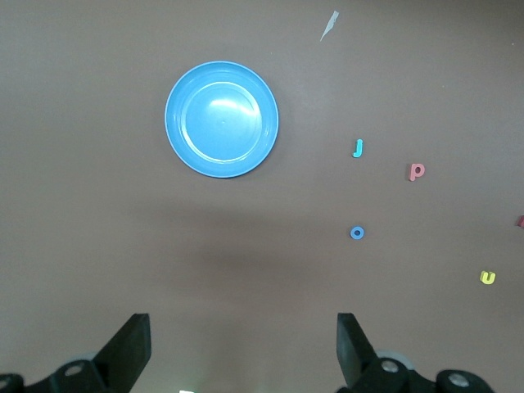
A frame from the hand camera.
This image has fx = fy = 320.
Width of the blue plate please.
Answer:
Roughly 7.7in.
What's the range from the camera to the pink letter located at [417, 168]?
Answer:
Roughly 23.1in.
